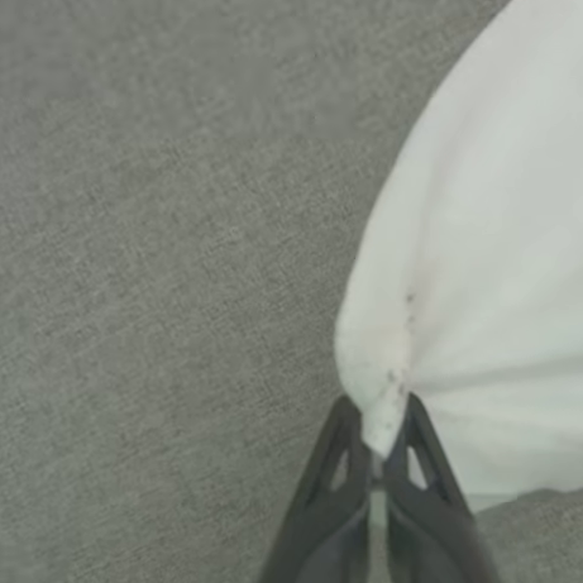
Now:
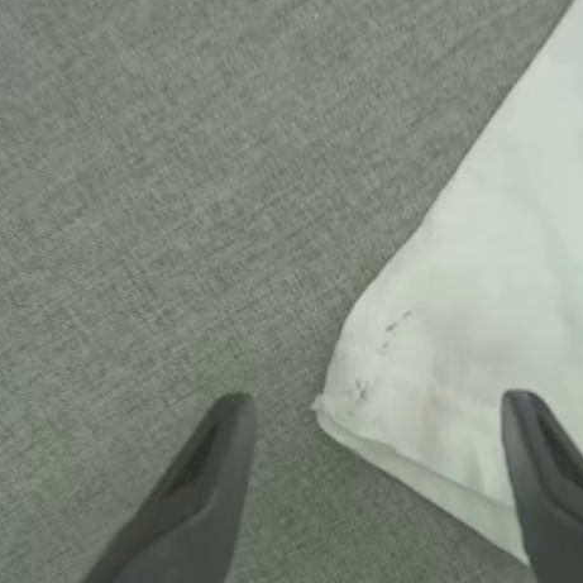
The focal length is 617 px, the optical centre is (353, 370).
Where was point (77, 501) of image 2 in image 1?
[348, 120]
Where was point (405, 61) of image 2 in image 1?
out of view
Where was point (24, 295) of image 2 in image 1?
out of view
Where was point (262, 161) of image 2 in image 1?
out of view
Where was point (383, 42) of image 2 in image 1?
out of view
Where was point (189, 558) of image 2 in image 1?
on the gripper
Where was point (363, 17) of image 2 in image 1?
out of view
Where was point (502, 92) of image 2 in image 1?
out of view
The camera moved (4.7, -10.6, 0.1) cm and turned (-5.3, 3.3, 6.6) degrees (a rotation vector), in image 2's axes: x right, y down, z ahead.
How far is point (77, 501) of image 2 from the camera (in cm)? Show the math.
Match in image 1: (348, 120)
Lens distortion: small
Corrected for the turn = (348, 120) rotated by (5.3, -3.3, -6.6) degrees = (278, 54)
Disparity in y = 54 - 501 = -447 px
Pixels from centre = 54 - 370 = -316 px
Depth = (focal length * move down - pixels from centre * move ahead) / disparity = (617 * (-10.6) - (-316) * 0.1) / (-447) = (-6540.2 - (-31.6)) / (-447) = -6508.6 / (-447) = 14.6 cm
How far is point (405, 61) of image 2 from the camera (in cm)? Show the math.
Match in image 1: out of view, so can't triangulate
Depth by eye ≈ 13.6 cm
